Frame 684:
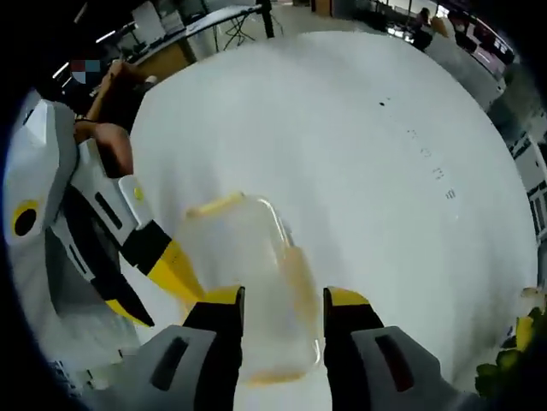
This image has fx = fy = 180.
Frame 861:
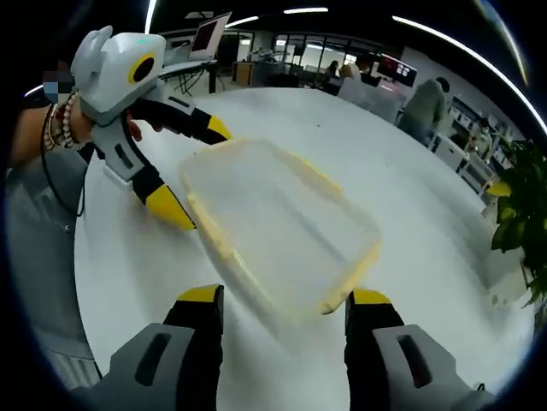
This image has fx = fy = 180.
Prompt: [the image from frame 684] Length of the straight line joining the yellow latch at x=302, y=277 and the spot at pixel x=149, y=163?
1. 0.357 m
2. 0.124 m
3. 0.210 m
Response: 1.

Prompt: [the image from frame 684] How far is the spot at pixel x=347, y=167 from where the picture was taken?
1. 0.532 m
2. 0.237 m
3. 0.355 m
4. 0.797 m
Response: 2.

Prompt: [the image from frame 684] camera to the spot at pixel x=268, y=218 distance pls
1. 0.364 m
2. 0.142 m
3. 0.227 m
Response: 3.

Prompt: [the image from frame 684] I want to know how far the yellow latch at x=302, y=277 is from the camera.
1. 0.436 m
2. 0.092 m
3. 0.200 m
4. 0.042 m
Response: 3.

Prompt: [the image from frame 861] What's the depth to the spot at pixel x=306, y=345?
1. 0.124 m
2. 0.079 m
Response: 1.

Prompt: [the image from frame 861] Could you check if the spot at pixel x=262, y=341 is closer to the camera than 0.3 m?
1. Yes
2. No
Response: 1.

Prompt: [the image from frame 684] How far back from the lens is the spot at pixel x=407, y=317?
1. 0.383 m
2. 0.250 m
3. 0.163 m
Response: 3.

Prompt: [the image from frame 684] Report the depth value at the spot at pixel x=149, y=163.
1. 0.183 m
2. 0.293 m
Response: 2.

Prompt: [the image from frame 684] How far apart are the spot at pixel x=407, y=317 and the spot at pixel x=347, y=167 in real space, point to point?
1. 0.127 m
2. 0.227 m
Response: 2.

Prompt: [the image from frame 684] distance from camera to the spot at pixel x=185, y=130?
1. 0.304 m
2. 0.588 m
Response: 1.

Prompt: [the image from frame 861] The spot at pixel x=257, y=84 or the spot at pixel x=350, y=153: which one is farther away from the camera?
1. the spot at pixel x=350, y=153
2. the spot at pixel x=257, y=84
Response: 2.

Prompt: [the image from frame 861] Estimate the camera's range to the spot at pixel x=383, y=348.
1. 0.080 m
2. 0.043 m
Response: 2.

